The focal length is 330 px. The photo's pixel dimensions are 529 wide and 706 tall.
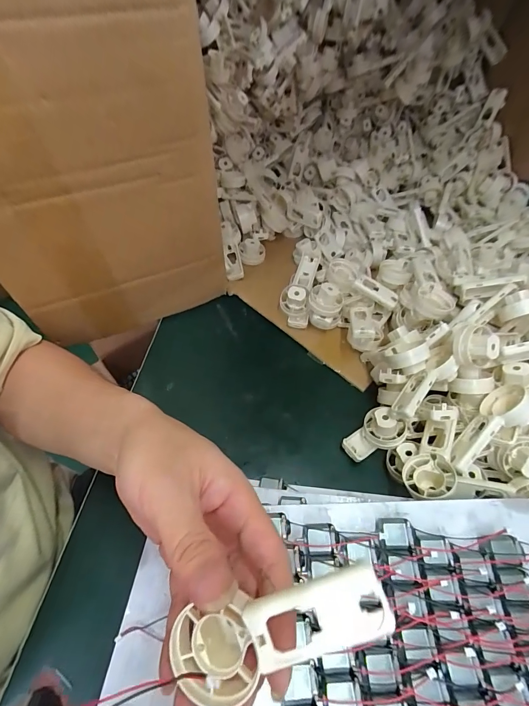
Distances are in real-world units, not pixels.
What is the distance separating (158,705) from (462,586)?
212mm

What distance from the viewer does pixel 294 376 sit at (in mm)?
376

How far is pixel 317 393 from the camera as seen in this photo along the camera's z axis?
366 millimetres

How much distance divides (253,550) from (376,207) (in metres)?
0.529

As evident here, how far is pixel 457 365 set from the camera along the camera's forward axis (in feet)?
1.004

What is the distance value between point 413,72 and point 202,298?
1.585ft

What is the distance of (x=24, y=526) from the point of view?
29.5 centimetres

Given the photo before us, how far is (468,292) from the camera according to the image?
0.357m

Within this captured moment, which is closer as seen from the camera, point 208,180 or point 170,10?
point 170,10

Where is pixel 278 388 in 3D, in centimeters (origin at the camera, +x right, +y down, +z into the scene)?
(1.6, 3.9, 36.6)

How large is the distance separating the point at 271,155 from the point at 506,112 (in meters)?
0.402

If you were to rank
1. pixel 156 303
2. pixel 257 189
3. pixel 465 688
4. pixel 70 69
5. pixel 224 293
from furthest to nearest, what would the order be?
pixel 257 189 → pixel 224 293 → pixel 156 303 → pixel 70 69 → pixel 465 688

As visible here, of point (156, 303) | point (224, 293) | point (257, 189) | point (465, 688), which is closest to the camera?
point (465, 688)

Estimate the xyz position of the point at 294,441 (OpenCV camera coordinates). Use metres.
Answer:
(0.031, 0.092, 0.339)

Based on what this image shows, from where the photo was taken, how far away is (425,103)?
0.645 metres

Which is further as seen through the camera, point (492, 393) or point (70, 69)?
point (492, 393)

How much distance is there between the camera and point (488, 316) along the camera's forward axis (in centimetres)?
35.6

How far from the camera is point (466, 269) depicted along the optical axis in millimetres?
379

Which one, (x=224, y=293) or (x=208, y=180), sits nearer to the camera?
(x=208, y=180)

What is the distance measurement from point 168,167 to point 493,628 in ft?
1.315

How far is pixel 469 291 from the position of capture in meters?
0.354

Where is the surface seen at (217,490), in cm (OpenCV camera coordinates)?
(-2.5, 7.3, 17.3)

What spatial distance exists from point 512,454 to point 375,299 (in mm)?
207
